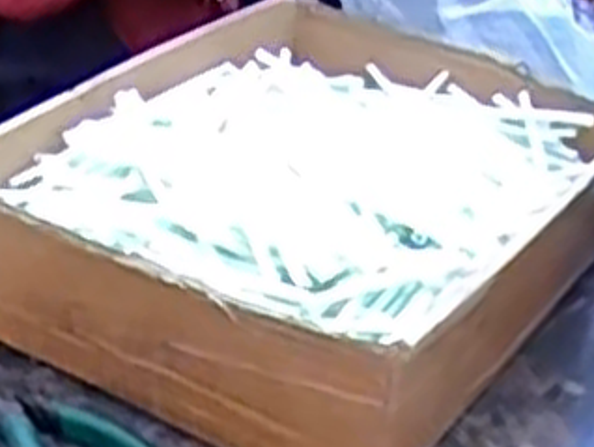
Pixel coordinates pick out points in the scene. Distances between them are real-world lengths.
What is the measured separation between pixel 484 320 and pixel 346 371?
0.305 feet

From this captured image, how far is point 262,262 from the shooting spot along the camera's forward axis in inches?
22.52

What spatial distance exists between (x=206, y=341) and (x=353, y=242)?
0.270 ft

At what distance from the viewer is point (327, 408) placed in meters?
0.53

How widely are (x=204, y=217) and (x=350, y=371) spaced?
11.3 centimetres

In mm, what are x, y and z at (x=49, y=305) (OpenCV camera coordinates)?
(-111, 37, 596)

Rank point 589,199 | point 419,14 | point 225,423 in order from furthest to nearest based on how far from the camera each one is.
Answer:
point 419,14
point 589,199
point 225,423

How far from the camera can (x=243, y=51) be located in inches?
30.97

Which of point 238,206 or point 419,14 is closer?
point 238,206

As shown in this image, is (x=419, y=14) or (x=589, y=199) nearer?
(x=589, y=199)

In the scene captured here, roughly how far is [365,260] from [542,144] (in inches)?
8.24

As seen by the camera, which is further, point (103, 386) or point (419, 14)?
point (419, 14)

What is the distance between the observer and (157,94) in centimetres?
68.9

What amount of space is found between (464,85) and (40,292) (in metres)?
0.32

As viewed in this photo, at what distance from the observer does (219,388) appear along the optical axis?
1.851ft

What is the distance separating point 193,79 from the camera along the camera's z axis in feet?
2.40

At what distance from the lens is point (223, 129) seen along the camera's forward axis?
0.67 m

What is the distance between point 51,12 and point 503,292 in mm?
595

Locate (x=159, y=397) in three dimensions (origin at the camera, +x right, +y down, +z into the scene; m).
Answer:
(-0.061, 0.077, 0.593)

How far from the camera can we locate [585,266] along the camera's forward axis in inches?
29.76

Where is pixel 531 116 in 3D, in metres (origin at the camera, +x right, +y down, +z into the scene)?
(0.134, -0.061, 0.768)

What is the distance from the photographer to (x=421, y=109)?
787mm

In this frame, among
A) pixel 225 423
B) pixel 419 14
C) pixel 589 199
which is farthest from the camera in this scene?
pixel 419 14
